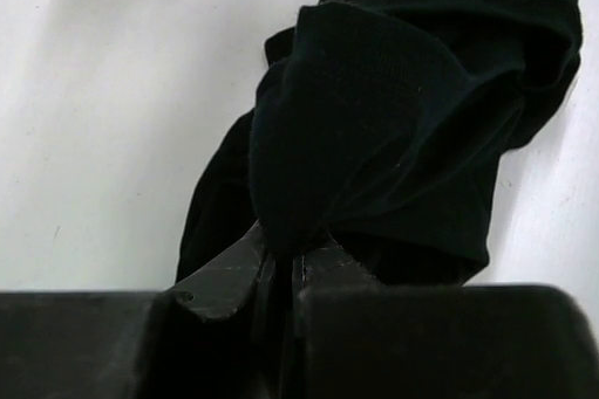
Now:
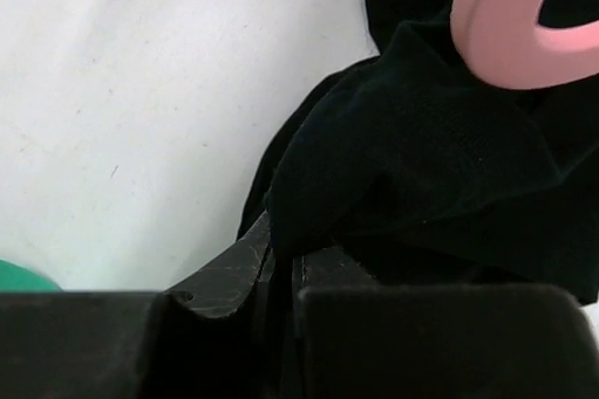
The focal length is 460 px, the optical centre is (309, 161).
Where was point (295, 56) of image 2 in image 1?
[210, 105]
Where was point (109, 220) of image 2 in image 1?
[56, 279]
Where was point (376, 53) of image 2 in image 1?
hidden
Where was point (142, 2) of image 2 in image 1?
[67, 75]
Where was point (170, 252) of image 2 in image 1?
hidden
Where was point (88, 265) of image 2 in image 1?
hidden
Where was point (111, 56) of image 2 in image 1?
[44, 127]
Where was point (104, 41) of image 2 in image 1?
[36, 114]
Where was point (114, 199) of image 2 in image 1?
[58, 258]
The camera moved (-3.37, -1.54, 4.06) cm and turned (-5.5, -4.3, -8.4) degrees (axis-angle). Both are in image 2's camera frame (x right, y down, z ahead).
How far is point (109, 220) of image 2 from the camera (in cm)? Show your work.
Same point in image 1: (56, 279)
Lens distortion: small
Corrected for the turn = (56, 279) rotated by (5.5, 4.3, 8.4) degrees = (92, 196)
Parallax in y = 196 − 220 = -24 px
Pixels from centre = 196 − 161 = 35 px
Depth = (focal length × move down − pixels from centre × move ahead) ÷ parallax = (460 × (-1.54) − 35 × 4.06) ÷ (-24) = (-708.4 − 142.1) ÷ (-24) = -850.5 ÷ (-24) = 35.4 cm
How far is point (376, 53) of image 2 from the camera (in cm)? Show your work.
Same point in image 1: hidden, so can't triangulate
Depth ≈ 32.4 cm
